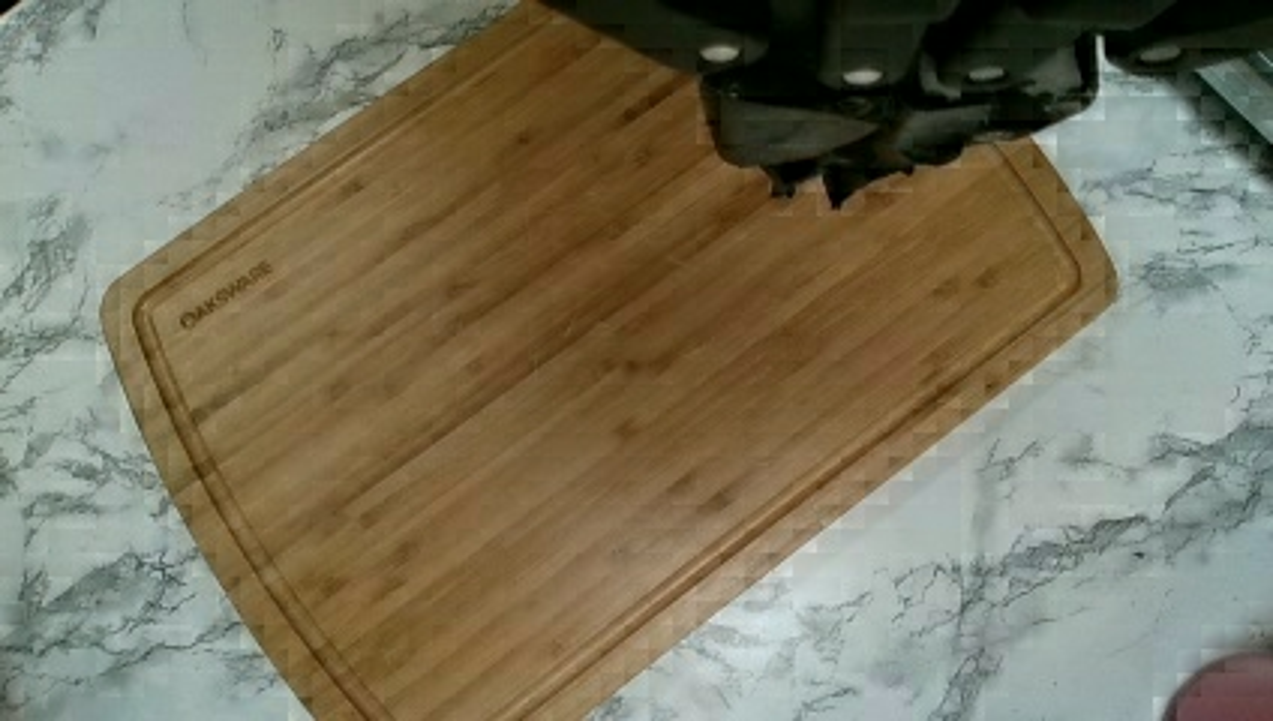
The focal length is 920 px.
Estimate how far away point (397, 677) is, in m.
0.404
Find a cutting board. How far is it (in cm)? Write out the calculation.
Position in the image: (601, 392)
Endpoints: (424, 70), (767, 567)
Apparent span = √((767 - 424)² + (567 - 70)²) = 604 px
True span ≈ 29.3 cm
Distance = focal length · true span / apparent span = 920 · 29.3 / 604 = 44.6 cm
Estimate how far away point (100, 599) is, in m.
0.427
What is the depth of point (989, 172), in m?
0.440
